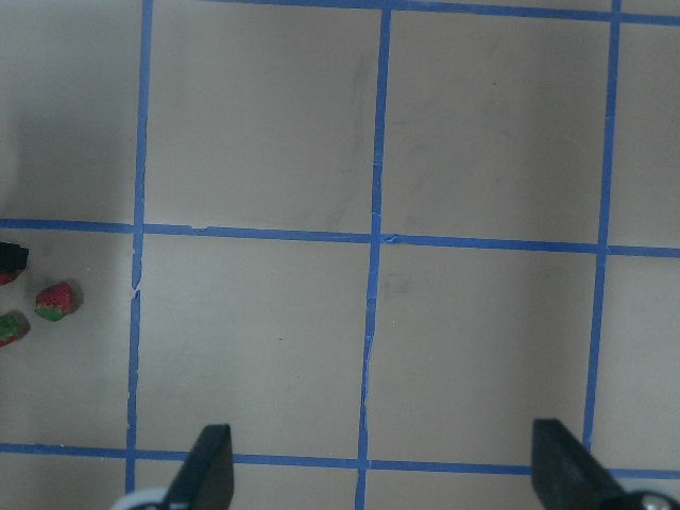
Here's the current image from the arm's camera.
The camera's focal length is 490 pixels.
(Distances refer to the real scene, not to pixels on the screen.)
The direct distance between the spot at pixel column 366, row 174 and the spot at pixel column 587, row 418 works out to 0.347 meters.
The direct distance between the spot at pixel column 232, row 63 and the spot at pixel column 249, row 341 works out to 0.285 meters.
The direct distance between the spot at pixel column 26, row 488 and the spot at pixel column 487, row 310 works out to 0.521 meters.
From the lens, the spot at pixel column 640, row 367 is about 0.519 meters away.
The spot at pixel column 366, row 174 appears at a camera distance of 0.506 meters.
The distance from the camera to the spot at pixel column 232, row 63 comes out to 0.498 meters.
